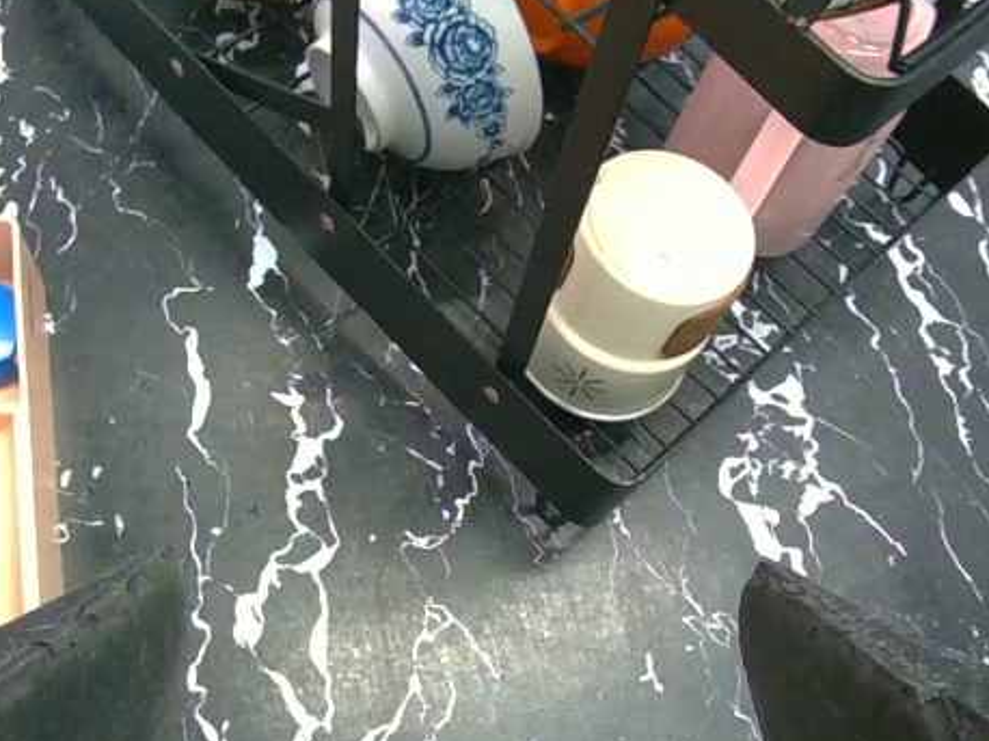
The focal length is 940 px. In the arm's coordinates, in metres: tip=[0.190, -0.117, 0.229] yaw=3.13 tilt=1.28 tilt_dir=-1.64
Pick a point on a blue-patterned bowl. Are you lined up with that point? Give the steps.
Blue-patterned bowl: pixel (450, 89)
Where the gripper would land if lowered vertically: (368, 739)
Offset right in the picture ≈ 0.015 m
Offset up in the picture ≈ 0.230 m
Picture right, in the arm's axes = (cos(yaw), sin(yaw)) = (cos(3.13), sin(3.13)) = (-1.000, 0.012)
Picture up, in the arm's axes = (-sin(yaw), cos(yaw)) = (-0.012, -1.000)
Move = offset right × picture right + offset up × picture up = 0.015 × (-1.000, 0.012) + 0.230 × (-0.012, -1.000) = (-0.018, -0.230) m
New position = tip + move = (0.190, -0.117) + (-0.018, -0.230) = (0.172, -0.347) m
Length of the move = √((-0.018)² + (-0.230)²) = 0.231 m
Lined up (within 0.02 m)? 0.231 ≥ 0.02, so no
